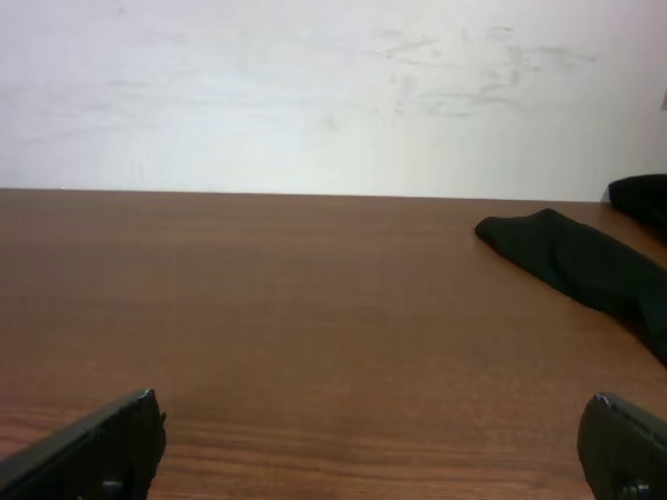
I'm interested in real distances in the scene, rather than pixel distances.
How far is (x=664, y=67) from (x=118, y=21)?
66.3 cm

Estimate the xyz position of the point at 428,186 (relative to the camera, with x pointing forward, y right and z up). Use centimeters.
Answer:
(62.0, 13.4, 8.8)

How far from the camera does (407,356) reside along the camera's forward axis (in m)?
0.355

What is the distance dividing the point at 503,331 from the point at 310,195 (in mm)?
356

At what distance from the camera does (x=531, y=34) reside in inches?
20.15

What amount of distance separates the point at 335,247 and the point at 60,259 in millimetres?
298

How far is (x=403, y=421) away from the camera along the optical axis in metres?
0.300

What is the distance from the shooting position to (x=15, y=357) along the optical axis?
376 mm

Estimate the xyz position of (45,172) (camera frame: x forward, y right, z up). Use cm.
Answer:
(67.3, -40.8, 11.0)

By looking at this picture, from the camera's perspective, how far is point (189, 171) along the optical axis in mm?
649

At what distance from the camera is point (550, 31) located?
508 millimetres

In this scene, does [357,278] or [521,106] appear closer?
[357,278]

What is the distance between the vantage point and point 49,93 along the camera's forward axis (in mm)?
614

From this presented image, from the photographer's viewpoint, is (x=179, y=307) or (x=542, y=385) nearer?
(x=542, y=385)

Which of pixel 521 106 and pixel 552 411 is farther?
pixel 521 106

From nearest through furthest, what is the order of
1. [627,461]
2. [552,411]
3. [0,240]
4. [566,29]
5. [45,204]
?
[627,461], [552,411], [566,29], [0,240], [45,204]

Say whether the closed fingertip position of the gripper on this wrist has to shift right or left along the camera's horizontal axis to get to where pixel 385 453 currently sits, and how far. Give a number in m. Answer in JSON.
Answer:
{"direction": "right", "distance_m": 0.025}

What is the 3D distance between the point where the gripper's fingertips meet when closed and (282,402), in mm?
242

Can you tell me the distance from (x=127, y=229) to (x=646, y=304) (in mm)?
561

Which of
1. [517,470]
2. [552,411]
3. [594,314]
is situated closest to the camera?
[517,470]

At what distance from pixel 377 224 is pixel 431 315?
0.621 feet

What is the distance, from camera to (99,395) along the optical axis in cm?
33.7

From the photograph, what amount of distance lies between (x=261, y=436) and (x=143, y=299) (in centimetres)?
20.8

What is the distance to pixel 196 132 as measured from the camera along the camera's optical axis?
2.029 feet

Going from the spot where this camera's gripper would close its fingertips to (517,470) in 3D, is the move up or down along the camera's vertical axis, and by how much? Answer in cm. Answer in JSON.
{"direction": "down", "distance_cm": 9.9}

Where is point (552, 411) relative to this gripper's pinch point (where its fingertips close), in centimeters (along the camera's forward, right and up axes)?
(20.5, 14.4, -7.8)

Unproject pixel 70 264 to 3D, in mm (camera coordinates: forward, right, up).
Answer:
(499, -277, -15)
